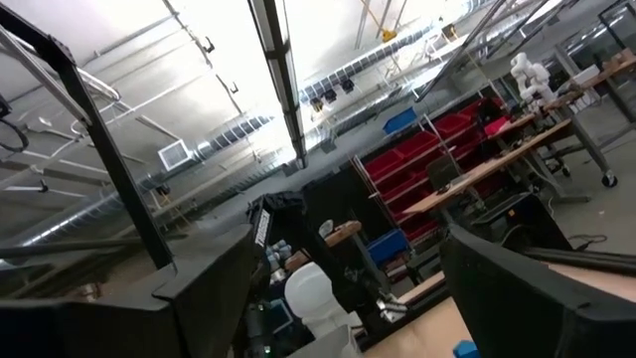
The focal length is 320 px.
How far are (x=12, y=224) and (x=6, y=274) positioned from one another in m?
0.721

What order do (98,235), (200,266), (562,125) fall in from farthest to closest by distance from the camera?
1. (98,235)
2. (562,125)
3. (200,266)

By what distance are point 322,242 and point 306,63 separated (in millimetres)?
3576

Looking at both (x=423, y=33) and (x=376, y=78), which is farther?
(x=376, y=78)

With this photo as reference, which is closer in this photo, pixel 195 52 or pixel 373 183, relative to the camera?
pixel 195 52

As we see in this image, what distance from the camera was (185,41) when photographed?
9.264 ft

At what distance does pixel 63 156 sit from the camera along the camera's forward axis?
313.8cm

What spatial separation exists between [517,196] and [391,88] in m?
2.909

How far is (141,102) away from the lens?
10.496 feet

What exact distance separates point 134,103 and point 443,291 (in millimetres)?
3375

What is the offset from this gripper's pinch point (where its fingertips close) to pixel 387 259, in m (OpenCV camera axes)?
(0.755, 0.873, 3.532)

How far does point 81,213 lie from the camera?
3.801 m

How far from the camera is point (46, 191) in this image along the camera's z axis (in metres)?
3.551

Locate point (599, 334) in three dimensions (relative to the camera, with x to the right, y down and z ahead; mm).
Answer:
(46, 25, 52)

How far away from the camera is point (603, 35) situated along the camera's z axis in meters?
4.512

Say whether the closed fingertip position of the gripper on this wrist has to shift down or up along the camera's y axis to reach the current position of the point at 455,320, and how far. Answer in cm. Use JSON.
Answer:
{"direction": "down", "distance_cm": 26.6}

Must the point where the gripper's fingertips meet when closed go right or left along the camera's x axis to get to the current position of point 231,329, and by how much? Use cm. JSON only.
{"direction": "left", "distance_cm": 3.4}

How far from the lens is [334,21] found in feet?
11.623

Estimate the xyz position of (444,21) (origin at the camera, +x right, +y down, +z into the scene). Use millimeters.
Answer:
(1641, -2086, 4178)

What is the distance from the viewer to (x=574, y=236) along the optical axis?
256.4cm

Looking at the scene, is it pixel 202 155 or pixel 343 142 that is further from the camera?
pixel 343 142

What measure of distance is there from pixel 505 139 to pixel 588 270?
388.3 cm

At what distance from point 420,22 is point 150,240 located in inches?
172.53

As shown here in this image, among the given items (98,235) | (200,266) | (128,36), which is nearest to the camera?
(200,266)

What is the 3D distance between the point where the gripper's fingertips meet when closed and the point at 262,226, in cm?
50.4

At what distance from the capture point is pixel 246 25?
2996 millimetres

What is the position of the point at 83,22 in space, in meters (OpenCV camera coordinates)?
(-1.648, -1.105, 2.219)
